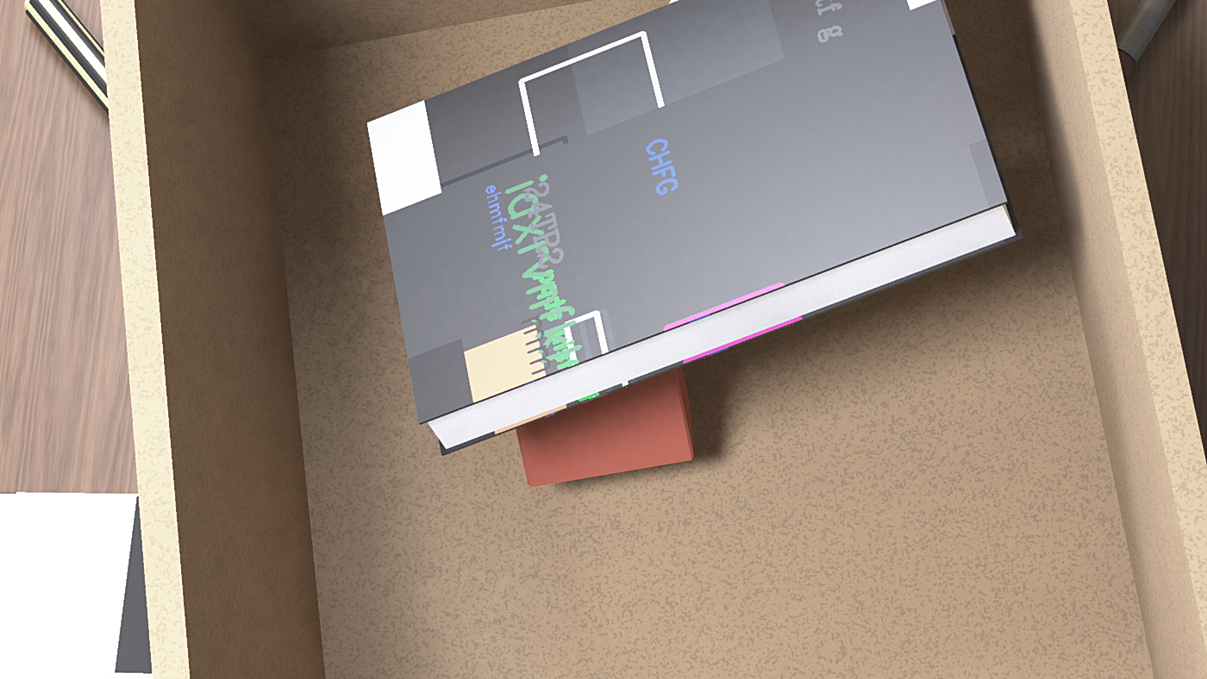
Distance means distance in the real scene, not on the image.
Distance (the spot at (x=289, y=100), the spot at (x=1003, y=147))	0.3 metres
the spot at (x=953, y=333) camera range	1.2 metres
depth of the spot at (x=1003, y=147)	1.3 metres
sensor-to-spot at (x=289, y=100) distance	1.3 metres
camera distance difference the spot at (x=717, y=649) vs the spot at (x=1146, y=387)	0.2 metres
